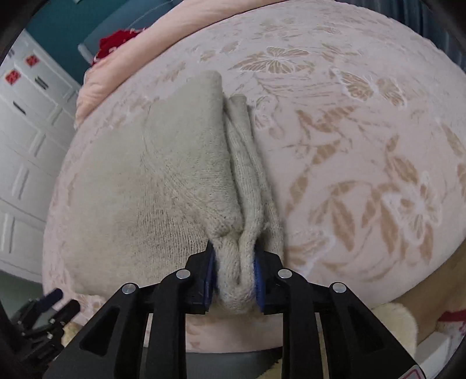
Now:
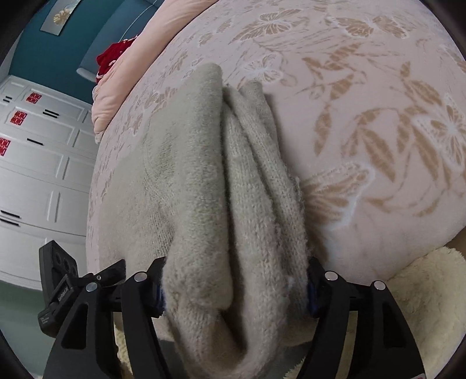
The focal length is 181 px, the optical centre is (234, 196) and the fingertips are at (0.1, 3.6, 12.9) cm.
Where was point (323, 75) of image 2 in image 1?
[312, 134]
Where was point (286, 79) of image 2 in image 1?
[275, 129]
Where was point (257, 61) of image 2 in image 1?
[251, 99]
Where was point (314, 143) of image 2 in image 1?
[286, 204]
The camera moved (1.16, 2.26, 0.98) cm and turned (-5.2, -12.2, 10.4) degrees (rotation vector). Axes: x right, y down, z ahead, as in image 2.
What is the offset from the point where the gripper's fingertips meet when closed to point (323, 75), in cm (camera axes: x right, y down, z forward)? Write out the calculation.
Same point in image 1: (312, 134)
Lens distortion: too large to triangulate
Depth by eye ≈ 12.4 cm
Right of the camera ≈ 8.3 cm
Down from the camera ≈ -11.2 cm
Offset = (right, down, depth) - fingertips = (8.3, -11.2, 12.4) - (0.1, 3.6, 12.9) = (8.2, -14.8, -0.5) cm
Between the fingers? no
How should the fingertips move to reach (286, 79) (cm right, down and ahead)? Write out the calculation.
Same point in image 1: (275, 129)
Lens distortion: too large to triangulate
Depth by eye ≈ 14.9 cm
Right of the camera ≈ 5.3 cm
Down from the camera ≈ -11.8 cm
Offset = (right, down, depth) - fingertips = (5.3, -11.8, 14.9) - (0.1, 3.6, 12.9) = (5.2, -15.4, 2.0) cm
Between the fingers? no
